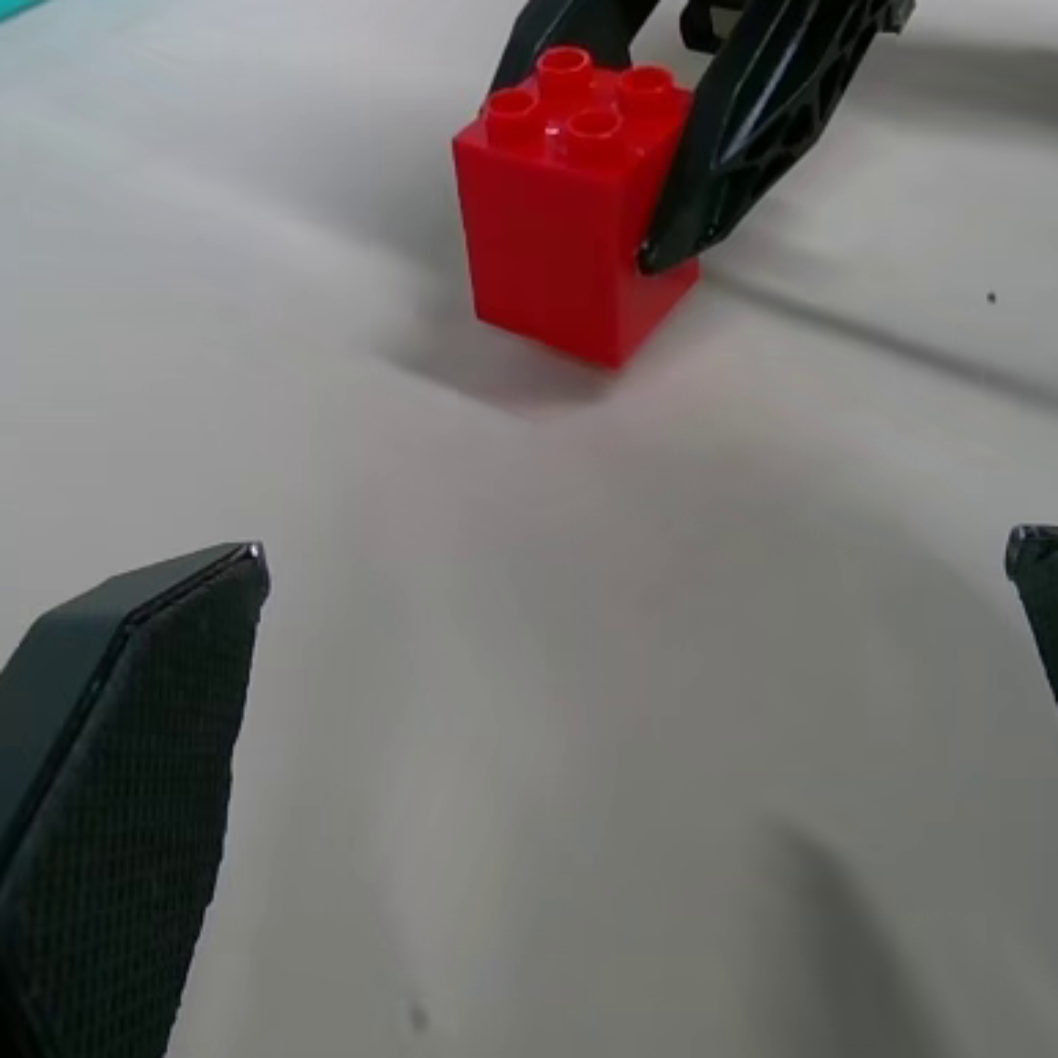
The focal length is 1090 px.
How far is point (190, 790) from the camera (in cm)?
8.1
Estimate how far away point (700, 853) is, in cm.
12.1
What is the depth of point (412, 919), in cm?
11.5
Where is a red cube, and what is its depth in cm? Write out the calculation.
Position in the image: (574, 198)
Opposite edges: (567, 45), (582, 359)
Span in the image = √((582 − 567)² + (359 − 45)²) = 314 px
Physical span ≈ 5.3 cm
Depth = focal length × physical span / span in the image = 1090 × 5.3 / 314 = 18.4 cm
